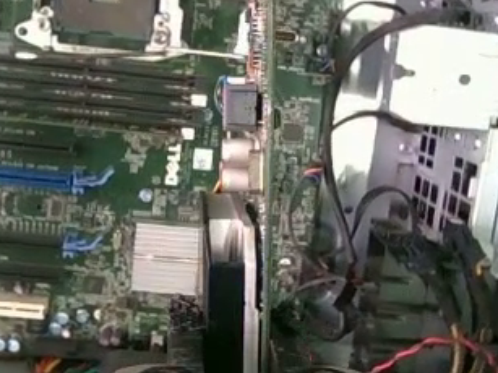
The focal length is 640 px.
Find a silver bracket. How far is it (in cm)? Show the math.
Location: (459, 78)
Endpoints: (466, 129), (482, 33)
Size in the image = sqrt((482 - 466)**2 + (129 - 33)**2) = 97 px
True size ~ 4.8 cm
Depth = focal length * true size / size in the image = 640 * 4.8 / 97 = 31.7 cm
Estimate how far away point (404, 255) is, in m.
0.32
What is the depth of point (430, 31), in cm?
31.1
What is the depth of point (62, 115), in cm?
38.8
